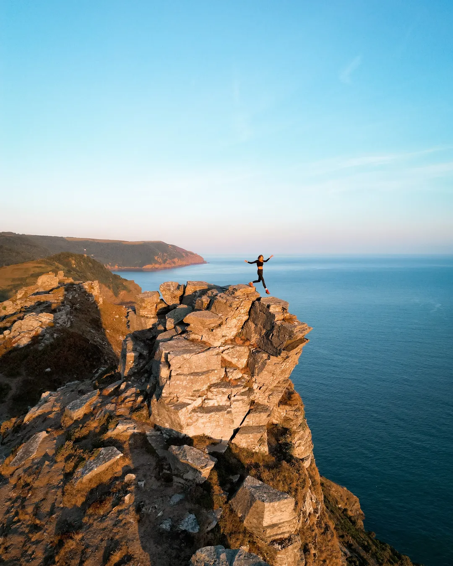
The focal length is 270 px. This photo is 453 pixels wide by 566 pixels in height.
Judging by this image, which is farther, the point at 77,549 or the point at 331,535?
the point at 331,535

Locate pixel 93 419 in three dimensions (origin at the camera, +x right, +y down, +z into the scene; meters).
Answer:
(-8.82, 9.07, 18.25)

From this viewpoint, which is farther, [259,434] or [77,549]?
[259,434]

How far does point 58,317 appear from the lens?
128 ft

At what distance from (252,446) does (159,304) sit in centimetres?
1498

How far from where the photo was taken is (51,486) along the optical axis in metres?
14.2

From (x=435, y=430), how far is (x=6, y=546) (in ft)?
220

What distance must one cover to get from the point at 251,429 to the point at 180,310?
33.6ft

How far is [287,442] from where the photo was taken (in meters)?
19.2

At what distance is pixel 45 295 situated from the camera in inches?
1736

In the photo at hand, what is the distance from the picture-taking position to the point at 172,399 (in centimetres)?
1661

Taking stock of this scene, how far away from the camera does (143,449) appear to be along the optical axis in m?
15.8

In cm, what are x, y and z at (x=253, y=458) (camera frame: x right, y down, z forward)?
(168, 1090, 1702)

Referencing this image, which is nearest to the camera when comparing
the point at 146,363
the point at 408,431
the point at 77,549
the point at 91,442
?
the point at 77,549

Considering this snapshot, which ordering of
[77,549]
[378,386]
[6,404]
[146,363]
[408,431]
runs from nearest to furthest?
[77,549] → [146,363] → [6,404] → [408,431] → [378,386]

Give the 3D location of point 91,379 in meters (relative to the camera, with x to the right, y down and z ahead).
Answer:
(-13.47, 9.66, 27.44)

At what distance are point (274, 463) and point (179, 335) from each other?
10417 mm

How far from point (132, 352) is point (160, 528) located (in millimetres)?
13028

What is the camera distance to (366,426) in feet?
177

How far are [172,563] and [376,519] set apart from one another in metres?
42.2

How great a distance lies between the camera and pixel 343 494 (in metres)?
36.3

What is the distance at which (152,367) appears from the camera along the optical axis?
2009cm
